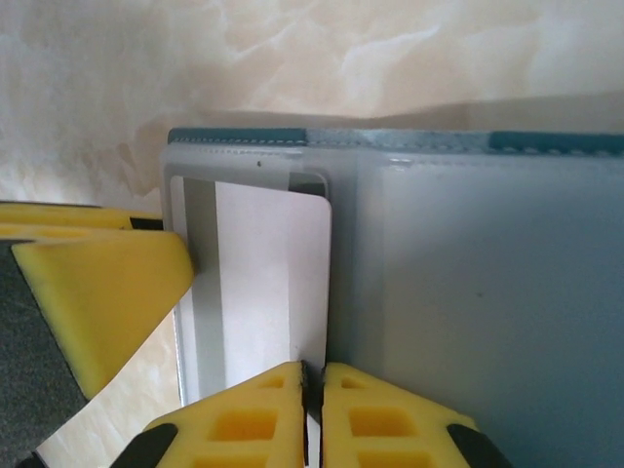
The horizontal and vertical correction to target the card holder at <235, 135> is 0.9 inches to the left and 2.0 inches up.
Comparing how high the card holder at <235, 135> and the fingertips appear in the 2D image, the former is higher.
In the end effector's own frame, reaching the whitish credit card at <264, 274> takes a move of 0.5 inches to the left, 0.8 inches up and 0.6 inches forward.
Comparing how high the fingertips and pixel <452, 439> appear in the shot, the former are higher.
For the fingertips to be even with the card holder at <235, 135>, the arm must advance 1.6 inches.
